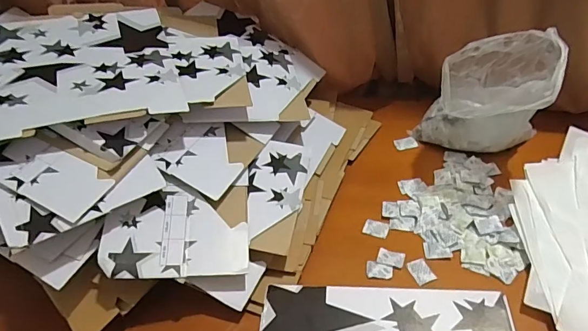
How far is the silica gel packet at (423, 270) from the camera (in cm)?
62.2
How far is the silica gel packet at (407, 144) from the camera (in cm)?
82.1
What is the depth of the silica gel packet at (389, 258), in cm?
64.3
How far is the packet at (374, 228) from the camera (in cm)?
68.5
